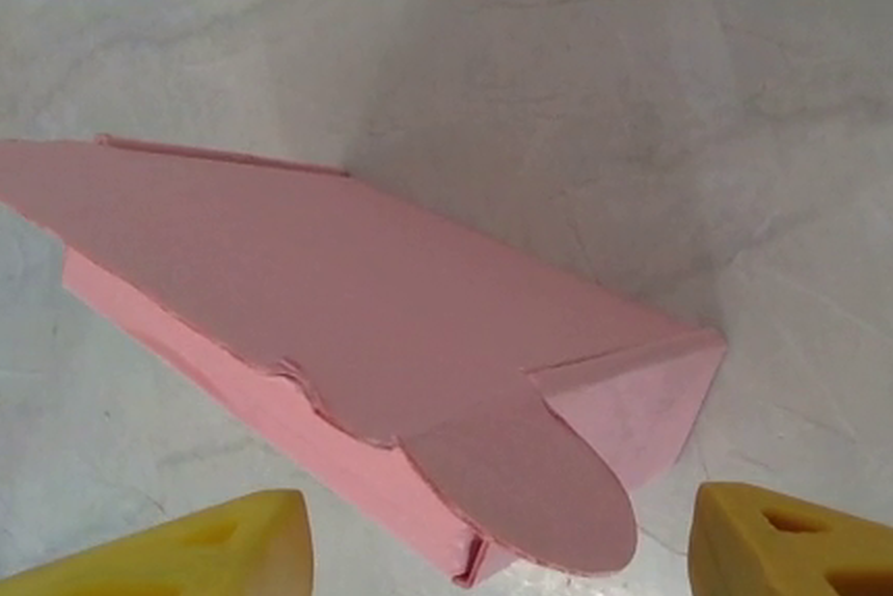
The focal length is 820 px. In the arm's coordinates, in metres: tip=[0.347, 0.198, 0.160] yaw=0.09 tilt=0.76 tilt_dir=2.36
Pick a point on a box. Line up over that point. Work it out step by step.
Box: at (329, 285)
Spot straight below the gripper: (596, 486)
Error right in the picture ~ -0.066 m
Error up in the picture ~ 0.029 m
Picture right, in the arm's axes = (cos(yaw), sin(yaw)) = (cos(0.09), sin(0.09)) = (0.996, 0.090)
Picture up, in the arm's axes = (-sin(yaw), cos(yaw)) = (-0.090, 0.996)
Move = error right * picture right + error up * picture up = -0.066 * (0.996, 0.090) + 0.029 * (-0.090, 0.996) = (-0.068, 0.023) m
New position = tip + move = (0.347, 0.198) + (-0.068, 0.023) = (0.279, 0.221) m
Distance to move = sqrt((-0.068)**2 + 0.023**2) = 0.072 m
Already lined up (within 0.02 m)? 0.072 >= 0.02, so no
